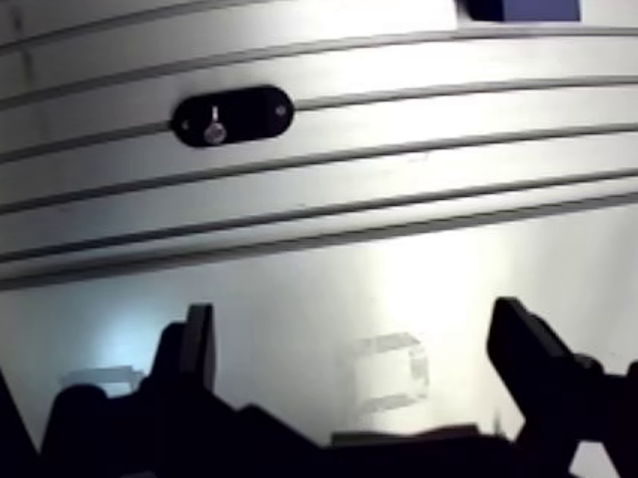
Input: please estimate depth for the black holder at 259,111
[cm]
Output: 47.4
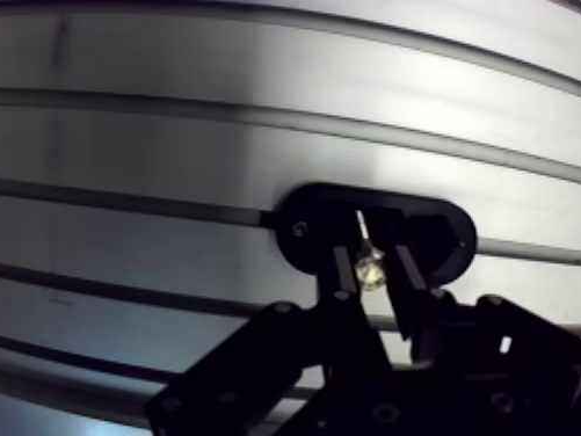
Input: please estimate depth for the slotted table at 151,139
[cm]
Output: 20.8
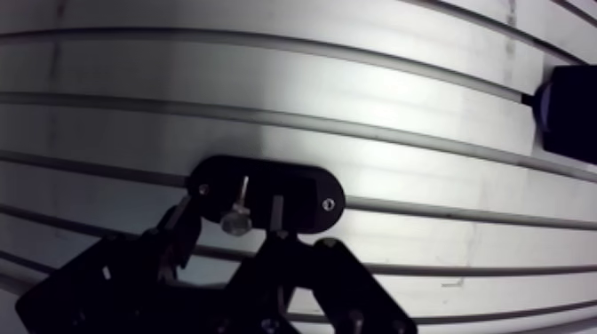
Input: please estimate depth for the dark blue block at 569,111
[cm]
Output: 19.7
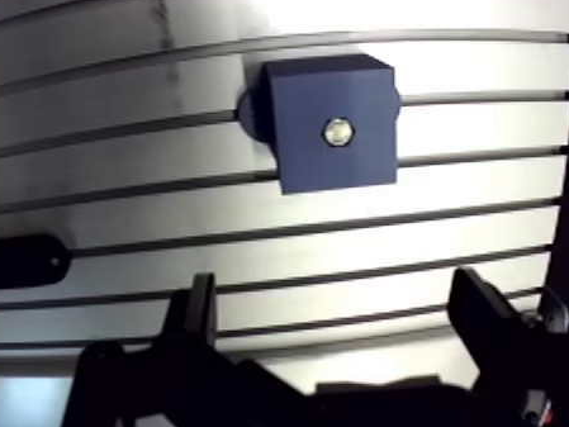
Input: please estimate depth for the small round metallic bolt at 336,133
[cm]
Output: 28.8
